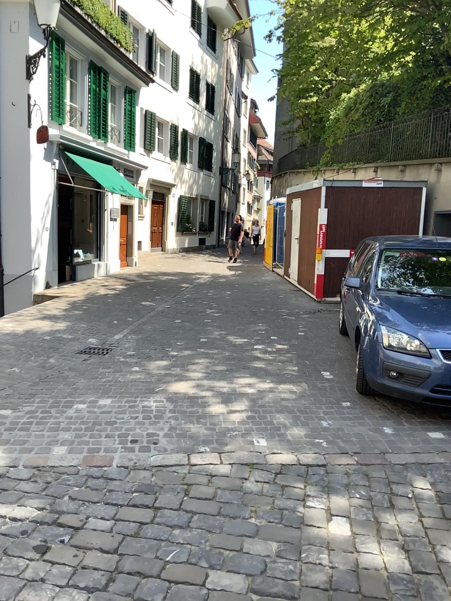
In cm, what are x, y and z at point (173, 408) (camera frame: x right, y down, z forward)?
(-44, 92, 419)

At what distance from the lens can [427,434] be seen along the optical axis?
3.87 metres

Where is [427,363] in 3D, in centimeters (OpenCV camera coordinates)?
(157, 51, 391)

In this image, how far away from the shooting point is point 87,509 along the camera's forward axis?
8.93ft

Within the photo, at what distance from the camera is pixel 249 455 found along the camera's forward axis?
3451mm

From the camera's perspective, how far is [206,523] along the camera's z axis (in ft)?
8.64

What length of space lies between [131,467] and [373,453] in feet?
5.56

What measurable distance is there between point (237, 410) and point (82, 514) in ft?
5.79

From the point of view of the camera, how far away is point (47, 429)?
3.70m

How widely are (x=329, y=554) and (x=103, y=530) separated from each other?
3.71 feet

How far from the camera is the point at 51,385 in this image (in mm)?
4590

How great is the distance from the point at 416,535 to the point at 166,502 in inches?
52.9

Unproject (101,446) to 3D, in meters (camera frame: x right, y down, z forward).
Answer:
(-0.87, 1.03, 3.48)

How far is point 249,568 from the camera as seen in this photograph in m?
2.30

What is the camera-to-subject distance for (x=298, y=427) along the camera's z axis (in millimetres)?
3941

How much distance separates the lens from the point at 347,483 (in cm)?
312
